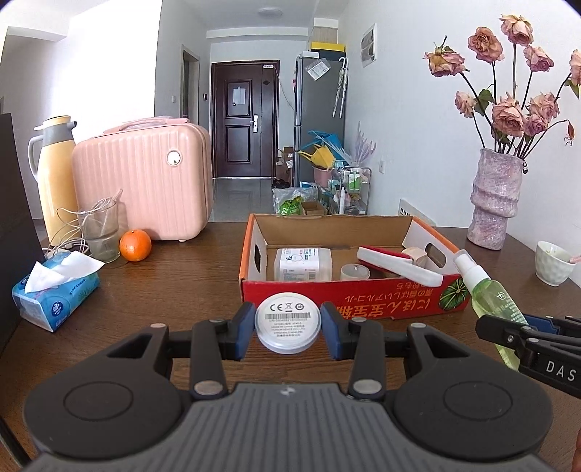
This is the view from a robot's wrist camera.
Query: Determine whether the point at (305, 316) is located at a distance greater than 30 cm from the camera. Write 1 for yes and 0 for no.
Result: 0
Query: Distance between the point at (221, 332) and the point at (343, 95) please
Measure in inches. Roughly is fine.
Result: About 123 in.
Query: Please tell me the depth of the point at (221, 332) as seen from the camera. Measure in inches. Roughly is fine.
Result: About 4 in.
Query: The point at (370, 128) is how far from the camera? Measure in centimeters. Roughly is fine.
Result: About 203 cm.
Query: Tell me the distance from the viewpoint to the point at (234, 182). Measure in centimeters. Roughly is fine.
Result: About 437 cm.
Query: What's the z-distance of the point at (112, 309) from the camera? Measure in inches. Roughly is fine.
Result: About 13 in.
